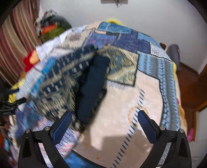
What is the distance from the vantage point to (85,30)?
55.9cm

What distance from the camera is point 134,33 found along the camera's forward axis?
1.503 feet

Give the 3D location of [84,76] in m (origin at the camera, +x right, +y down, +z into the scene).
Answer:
(-0.057, -0.022, 0.241)

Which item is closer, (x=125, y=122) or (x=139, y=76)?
(x=125, y=122)

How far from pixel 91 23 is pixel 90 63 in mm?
1418

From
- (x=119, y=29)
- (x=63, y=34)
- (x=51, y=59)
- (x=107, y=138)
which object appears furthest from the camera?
(x=63, y=34)

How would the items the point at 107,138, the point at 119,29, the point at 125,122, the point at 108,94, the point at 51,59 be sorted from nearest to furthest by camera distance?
the point at 107,138 < the point at 125,122 < the point at 108,94 < the point at 51,59 < the point at 119,29

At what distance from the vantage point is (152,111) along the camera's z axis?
6.68 inches

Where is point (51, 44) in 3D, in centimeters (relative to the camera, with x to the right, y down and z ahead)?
(-49.1, -38.1, 57.1)

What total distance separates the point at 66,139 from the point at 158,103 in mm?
262

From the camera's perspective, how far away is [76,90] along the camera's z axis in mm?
216

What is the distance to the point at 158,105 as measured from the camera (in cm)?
17.0

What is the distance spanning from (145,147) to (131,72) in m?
0.227

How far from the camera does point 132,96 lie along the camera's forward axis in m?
0.211

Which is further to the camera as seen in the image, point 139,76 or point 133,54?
point 133,54

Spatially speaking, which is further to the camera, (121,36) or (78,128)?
(121,36)

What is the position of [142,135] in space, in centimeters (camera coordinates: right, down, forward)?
(9.0, 11.7, 14.1)

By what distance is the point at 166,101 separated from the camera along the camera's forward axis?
18.2 centimetres

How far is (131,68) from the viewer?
0.869ft

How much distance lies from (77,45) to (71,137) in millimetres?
532

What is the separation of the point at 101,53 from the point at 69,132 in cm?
30.6

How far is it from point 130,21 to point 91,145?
147.8cm

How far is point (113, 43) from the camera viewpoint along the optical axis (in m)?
0.376
